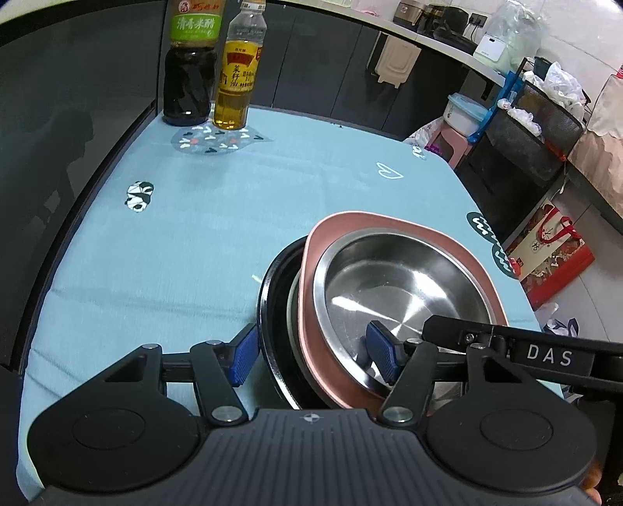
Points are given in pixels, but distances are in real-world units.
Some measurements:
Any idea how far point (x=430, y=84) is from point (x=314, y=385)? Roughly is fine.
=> About 183cm.
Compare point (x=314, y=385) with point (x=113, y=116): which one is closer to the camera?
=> Point (x=314, y=385).
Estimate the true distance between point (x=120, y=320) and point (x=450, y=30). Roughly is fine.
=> About 161cm.
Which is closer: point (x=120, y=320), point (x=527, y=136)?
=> Point (x=120, y=320).
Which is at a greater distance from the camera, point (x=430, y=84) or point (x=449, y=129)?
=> Point (x=430, y=84).
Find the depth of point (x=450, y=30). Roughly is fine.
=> About 95cm.
